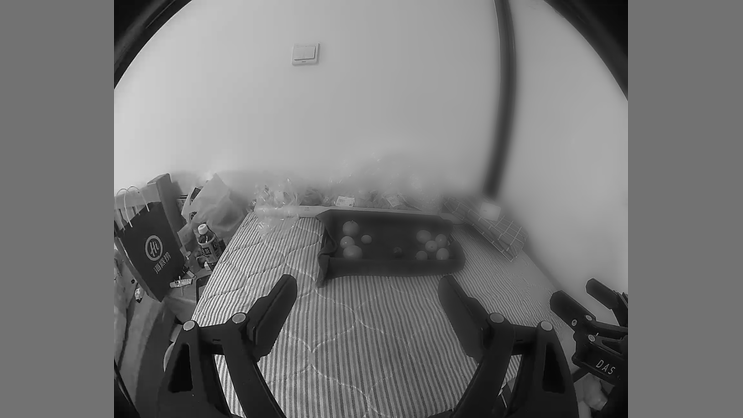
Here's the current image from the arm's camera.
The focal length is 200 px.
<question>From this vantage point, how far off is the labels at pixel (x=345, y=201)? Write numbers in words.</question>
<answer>sixty-two centimetres</answer>
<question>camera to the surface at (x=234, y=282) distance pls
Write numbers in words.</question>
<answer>thirty-three centimetres</answer>
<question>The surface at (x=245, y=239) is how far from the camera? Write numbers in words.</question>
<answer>forty-five centimetres</answer>
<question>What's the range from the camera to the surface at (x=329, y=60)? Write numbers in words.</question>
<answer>forty-seven centimetres</answer>
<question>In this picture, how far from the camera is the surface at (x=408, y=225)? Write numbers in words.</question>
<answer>fifty-six centimetres</answer>
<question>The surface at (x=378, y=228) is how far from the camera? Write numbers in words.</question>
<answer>fifty-four centimetres</answer>
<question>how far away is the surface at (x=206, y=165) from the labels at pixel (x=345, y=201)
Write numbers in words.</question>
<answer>fifty-nine centimetres</answer>
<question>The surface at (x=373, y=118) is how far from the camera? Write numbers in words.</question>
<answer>sixty centimetres</answer>
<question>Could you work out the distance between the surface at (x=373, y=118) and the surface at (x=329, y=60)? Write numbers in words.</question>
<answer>twenty-six centimetres</answer>
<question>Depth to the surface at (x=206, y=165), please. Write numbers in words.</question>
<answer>fifty-six centimetres</answer>
